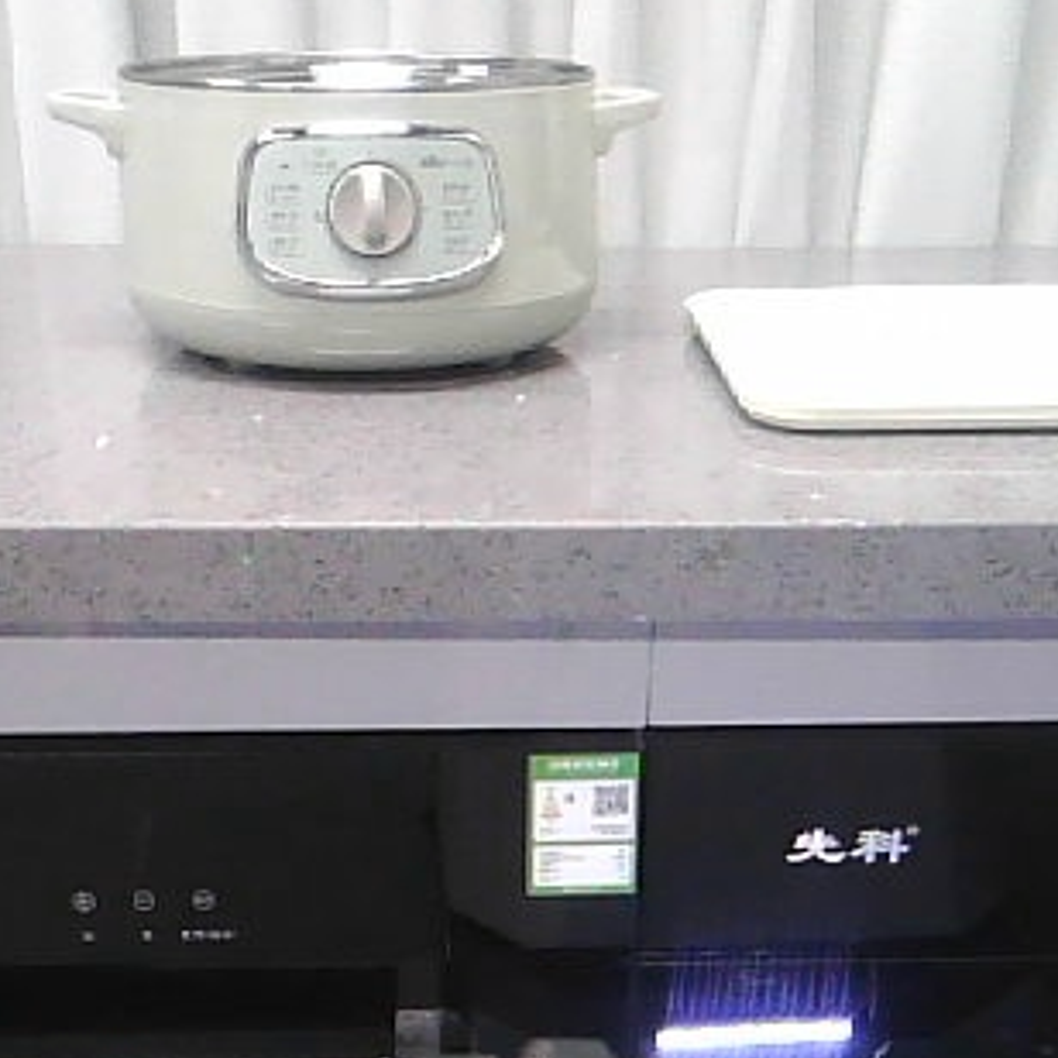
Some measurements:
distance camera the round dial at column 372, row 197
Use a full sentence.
The z-distance from the camera to the round dial at column 372, row 197 is 0.751 metres.
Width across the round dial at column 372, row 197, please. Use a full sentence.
The round dial at column 372, row 197 measures 0.040 metres across.
